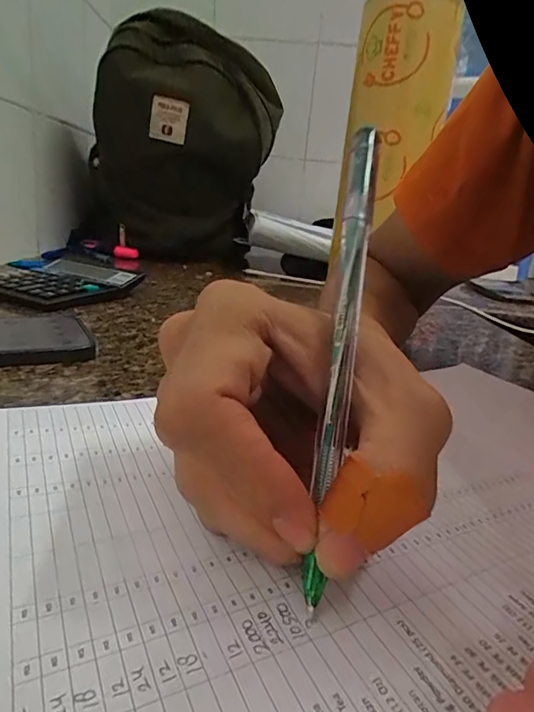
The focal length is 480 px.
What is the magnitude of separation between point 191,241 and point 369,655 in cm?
75.0

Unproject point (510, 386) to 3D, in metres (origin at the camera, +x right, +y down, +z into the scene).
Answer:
(0.157, 0.020, 0.308)

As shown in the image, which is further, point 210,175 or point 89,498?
point 210,175

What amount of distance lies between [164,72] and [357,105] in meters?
0.339

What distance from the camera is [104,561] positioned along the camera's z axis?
13.2cm

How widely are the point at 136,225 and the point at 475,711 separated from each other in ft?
2.644

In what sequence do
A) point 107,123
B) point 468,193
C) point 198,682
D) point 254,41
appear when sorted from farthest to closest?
point 254,41
point 107,123
point 468,193
point 198,682

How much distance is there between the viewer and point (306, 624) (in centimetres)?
11.9

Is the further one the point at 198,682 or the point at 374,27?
the point at 374,27

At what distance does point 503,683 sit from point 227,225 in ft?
2.585

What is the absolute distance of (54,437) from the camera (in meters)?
0.186

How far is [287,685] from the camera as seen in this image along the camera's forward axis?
4.07 inches

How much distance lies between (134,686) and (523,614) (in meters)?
0.101

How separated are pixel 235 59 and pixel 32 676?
2.642ft

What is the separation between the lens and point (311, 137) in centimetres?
97.0

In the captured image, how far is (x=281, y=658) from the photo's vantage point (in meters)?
0.109

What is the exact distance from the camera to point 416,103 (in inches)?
19.00

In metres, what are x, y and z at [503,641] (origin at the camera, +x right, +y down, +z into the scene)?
(0.060, 0.072, 0.120)

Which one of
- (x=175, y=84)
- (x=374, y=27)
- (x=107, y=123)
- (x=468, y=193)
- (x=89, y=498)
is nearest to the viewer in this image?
(x=89, y=498)

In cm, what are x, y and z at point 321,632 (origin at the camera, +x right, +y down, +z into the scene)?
(1.4, 6.8, 11.8)

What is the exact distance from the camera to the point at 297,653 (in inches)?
4.38

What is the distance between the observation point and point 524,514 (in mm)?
172

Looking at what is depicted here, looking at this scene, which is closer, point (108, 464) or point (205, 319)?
point (205, 319)
